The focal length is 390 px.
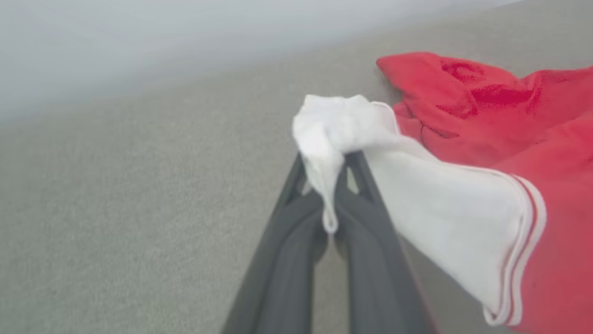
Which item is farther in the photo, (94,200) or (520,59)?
(520,59)

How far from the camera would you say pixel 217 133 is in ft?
1.381

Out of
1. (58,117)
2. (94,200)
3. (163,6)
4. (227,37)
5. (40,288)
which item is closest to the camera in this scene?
(40,288)

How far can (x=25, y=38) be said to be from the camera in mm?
539

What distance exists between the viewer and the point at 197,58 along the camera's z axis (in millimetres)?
655

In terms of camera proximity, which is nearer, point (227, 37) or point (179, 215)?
point (179, 215)

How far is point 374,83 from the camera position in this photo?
0.459 meters

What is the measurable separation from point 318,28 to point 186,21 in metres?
0.231

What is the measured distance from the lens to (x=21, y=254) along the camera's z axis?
352 millimetres

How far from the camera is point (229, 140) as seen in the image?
415mm

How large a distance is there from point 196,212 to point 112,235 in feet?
0.230

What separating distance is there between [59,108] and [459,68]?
598 mm

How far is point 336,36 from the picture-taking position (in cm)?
71.8

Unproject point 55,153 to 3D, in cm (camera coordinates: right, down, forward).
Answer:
(-24.7, -1.6, 42.4)

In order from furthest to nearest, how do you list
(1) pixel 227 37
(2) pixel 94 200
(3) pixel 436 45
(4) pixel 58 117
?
(1) pixel 227 37, (3) pixel 436 45, (4) pixel 58 117, (2) pixel 94 200

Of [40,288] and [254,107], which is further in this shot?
[254,107]

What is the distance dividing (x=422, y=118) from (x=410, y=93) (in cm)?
4.0

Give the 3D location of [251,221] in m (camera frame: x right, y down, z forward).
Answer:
(-0.039, 0.047, 0.355)

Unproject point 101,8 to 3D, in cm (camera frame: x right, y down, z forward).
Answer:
(-27.0, -21.9, 54.0)

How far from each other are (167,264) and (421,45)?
40.8cm

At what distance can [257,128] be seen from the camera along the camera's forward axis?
1.387ft

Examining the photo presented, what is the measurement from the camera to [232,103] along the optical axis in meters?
0.453

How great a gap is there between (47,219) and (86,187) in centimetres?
4.0
